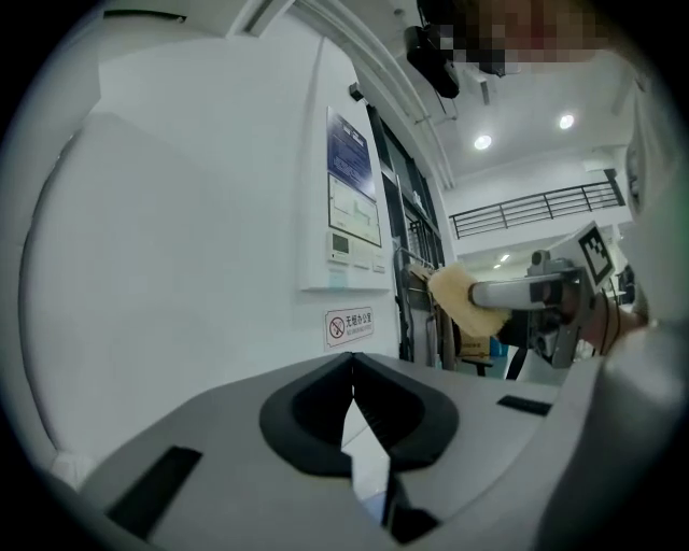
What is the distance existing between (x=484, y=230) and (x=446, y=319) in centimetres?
427.2

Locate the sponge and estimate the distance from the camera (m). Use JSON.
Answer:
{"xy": [465, 301], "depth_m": 0.151}

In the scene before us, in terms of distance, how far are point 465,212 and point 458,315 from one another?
16.472 ft

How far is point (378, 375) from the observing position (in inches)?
3.12

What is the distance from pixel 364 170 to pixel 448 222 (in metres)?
3.702

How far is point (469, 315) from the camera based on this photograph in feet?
0.487

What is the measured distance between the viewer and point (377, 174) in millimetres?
778

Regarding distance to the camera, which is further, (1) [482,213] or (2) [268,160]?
(1) [482,213]

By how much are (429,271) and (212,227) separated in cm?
106.8

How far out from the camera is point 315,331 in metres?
0.425

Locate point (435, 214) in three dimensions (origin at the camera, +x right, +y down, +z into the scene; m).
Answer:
(2.118, -1.466, 3.440)

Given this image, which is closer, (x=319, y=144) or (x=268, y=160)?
(x=268, y=160)

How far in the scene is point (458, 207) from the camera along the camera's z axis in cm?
381.6

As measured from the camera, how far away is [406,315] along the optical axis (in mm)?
734

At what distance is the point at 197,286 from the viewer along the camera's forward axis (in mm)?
231

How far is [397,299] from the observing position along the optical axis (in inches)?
27.96

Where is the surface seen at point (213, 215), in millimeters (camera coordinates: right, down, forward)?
(-265, -121, 261)

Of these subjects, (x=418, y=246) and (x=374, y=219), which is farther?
(x=418, y=246)
